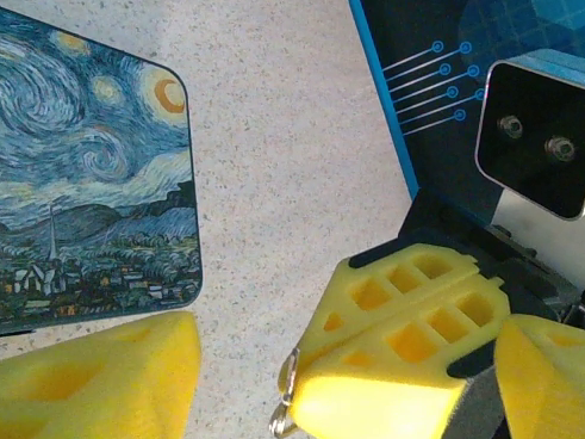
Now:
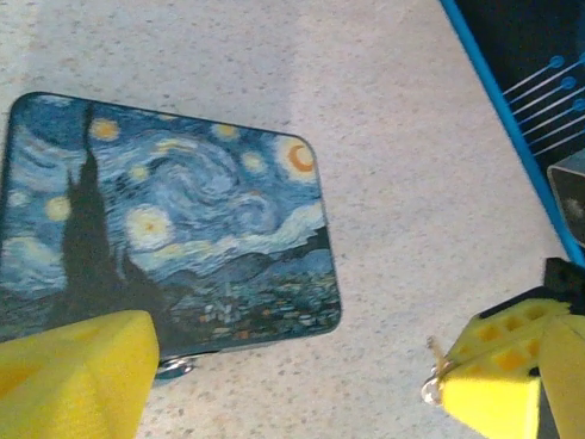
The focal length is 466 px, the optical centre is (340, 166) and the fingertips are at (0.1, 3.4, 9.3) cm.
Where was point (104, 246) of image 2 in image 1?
out of view
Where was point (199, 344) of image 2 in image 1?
[0, 323]
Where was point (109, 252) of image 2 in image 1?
out of view
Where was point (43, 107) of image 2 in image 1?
out of view
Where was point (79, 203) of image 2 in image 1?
out of view
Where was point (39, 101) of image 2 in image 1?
out of view
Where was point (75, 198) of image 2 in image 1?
out of view
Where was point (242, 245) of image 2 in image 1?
[80, 193]
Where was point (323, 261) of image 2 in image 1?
[185, 222]
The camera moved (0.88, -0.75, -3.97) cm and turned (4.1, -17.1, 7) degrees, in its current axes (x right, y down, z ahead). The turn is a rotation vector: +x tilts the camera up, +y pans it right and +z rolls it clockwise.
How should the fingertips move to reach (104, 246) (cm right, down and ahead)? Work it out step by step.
In image 1: out of view, so can't triangulate
Depth by eye ~ 21.2 cm
Right of the camera ~ -10.9 cm
Down from the camera ~ 3.7 cm
Offset = (right, down, depth) - fingertips = (-10.9, 3.7, 21.2) - (0.1, 3.4, 9.3) = (-11.0, 0.3, 11.9) cm
If I closed now, would that point be between the fingertips? no
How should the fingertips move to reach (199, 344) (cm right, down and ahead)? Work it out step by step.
In image 1: (0, 323)
Lens distortion: small
Without the rotation = (0, 323) rotated by (-4.1, 17.1, -7) degrees = (193, 364)
Shift in y = 364 - 344 = 20 px
Pixels from centre = 364 - 166 = 198 px
Depth = (focal length * move down - pixels from centre * move ahead) / shift = (466 * (-0.75) - 198 * (-3.97)) / 20 = (-349.5 - (-786.06)) / 20 = 436.56 / 20 = 21.8 cm
Right of the camera = (x - centre x) * depth / focal length = (199 - 340) * 21.8 / 466 = -6.6 cm
Down from the camera = (y - centre y) * depth / focal length = (344 - 166) * 21.8 / 466 = 8.3 cm
Offset = (right, down, depth) - fingertips = (-6.6, 8.3, 21.8) - (0.1, 3.4, 9.3) = (-6.7, 4.9, 12.5) cm
If I closed now, would that point be between the fingertips? no
